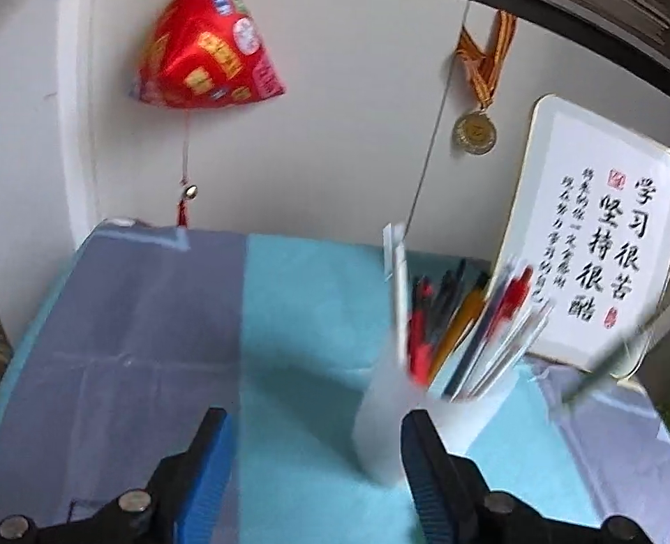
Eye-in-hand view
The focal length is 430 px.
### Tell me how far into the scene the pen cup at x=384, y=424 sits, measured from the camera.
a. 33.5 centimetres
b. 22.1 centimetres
b

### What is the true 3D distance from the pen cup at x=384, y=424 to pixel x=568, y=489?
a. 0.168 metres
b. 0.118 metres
a

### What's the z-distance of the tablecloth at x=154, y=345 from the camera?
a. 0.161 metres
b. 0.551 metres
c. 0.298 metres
c

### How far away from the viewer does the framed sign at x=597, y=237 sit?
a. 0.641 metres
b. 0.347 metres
b

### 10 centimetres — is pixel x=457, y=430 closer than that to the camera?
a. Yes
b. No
b

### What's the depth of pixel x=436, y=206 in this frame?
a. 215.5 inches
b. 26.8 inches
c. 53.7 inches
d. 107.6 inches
b

